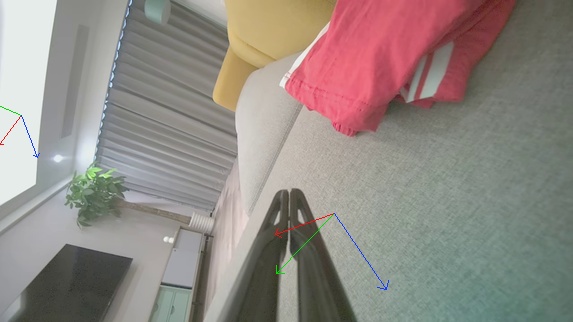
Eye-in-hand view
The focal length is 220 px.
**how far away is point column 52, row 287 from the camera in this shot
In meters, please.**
1.929 metres

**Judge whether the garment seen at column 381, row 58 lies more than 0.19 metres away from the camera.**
no

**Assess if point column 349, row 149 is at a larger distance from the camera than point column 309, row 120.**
no

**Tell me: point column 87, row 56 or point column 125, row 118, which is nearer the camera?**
point column 87, row 56

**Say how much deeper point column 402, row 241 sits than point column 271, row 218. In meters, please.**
0.054 metres

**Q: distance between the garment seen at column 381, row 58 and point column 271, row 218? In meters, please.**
0.122 metres

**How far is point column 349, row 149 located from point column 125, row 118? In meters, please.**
4.070 metres

